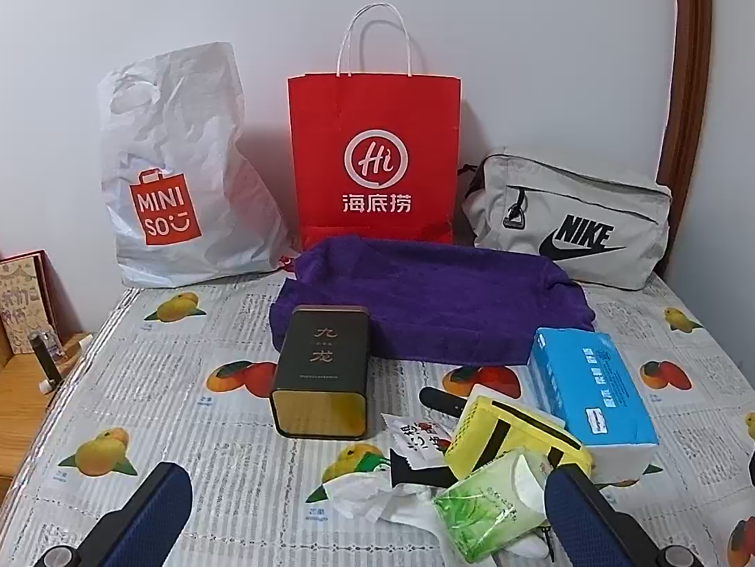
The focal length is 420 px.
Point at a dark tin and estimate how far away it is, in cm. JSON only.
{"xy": [322, 373], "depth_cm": 34.5}
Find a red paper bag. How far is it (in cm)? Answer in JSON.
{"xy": [374, 157], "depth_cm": 52.8}
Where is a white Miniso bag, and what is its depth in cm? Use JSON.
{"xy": [184, 170], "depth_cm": 43.8}
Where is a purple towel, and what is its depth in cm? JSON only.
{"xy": [432, 297], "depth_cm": 54.5}
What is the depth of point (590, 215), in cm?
54.9
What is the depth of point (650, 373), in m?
0.432
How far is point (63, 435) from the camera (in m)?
0.348
